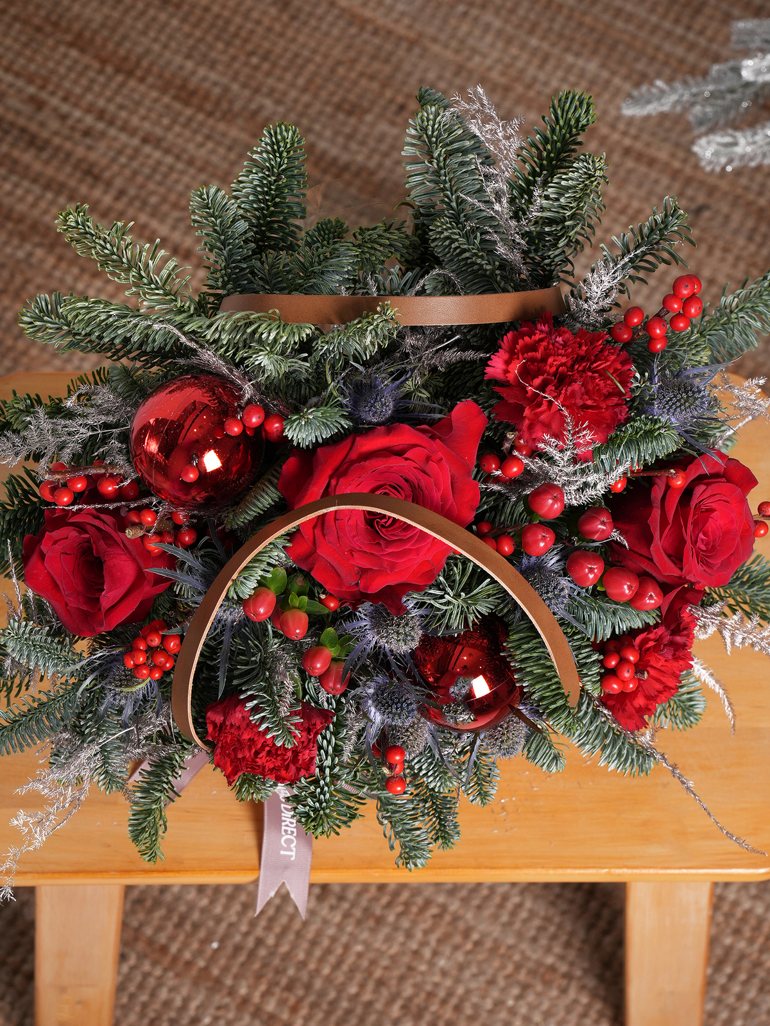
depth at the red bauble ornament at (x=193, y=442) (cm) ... 60.7
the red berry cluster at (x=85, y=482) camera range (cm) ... 62.9
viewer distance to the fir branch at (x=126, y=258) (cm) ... 59.5
